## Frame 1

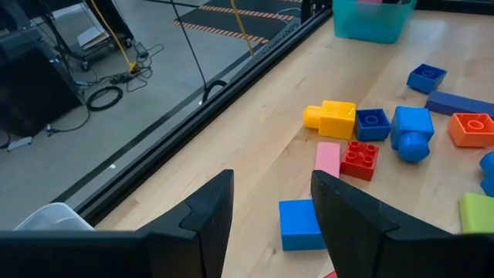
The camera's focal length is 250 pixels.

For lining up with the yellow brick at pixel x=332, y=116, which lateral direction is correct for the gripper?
right
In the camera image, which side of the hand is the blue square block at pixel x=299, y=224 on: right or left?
right
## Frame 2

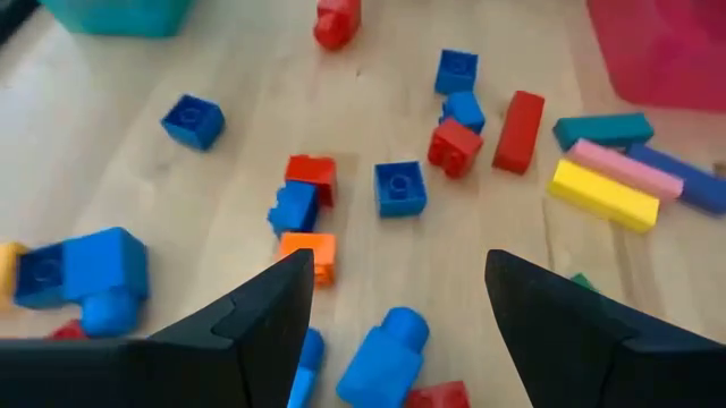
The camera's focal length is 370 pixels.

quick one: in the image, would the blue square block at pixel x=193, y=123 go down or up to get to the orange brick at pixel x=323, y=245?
down
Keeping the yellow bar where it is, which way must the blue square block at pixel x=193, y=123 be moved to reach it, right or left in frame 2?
right
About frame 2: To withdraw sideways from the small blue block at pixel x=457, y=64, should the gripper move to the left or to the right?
left
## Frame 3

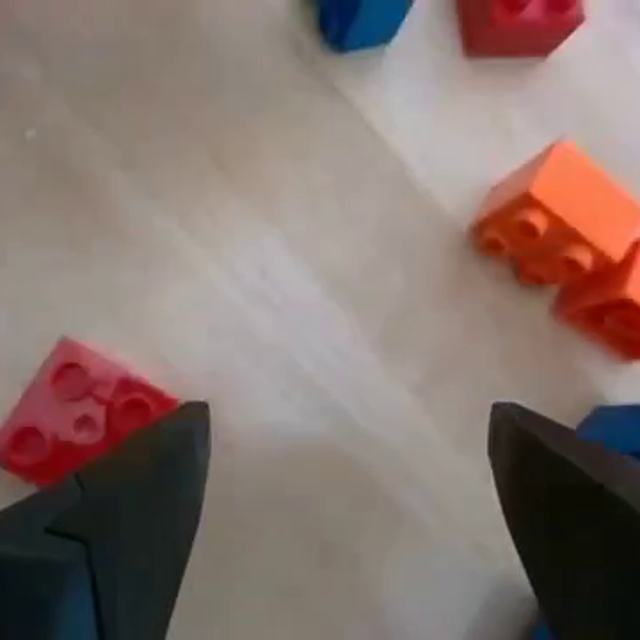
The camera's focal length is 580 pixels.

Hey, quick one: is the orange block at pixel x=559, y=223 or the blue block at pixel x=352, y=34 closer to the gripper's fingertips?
the orange block
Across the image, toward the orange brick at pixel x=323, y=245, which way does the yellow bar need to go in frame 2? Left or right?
left
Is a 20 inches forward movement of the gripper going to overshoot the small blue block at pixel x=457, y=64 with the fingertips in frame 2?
yes
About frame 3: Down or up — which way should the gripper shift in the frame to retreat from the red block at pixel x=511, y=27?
down
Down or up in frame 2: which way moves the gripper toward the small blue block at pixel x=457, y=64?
up
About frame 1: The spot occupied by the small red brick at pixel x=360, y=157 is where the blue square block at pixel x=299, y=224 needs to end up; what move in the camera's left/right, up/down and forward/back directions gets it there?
right 2.9 inches, up 1.9 inches, forward 2.1 inches
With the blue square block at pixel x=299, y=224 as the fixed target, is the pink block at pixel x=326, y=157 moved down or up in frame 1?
down
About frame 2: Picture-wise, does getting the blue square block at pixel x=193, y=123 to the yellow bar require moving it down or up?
down
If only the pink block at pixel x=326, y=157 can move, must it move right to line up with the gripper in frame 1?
no
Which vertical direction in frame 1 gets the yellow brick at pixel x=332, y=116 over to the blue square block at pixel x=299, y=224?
down
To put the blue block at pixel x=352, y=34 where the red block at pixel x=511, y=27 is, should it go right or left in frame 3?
right
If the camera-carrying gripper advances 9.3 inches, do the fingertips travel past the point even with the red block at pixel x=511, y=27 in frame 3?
yes
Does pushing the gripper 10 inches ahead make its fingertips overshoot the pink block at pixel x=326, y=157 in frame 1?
yes
